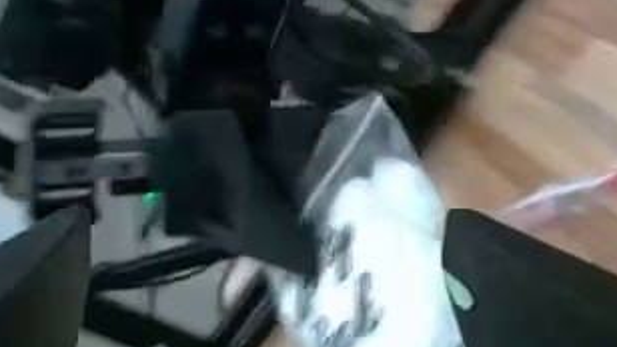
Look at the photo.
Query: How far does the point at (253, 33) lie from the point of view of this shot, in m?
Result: approx. 0.283 m
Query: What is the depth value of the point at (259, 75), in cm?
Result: approx. 29.8 cm
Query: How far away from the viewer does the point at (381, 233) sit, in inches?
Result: approx. 8.0 in
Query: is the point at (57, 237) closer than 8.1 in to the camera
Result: yes
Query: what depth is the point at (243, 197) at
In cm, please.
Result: approx. 25.1 cm
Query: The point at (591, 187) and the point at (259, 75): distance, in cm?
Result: approx. 29.2 cm
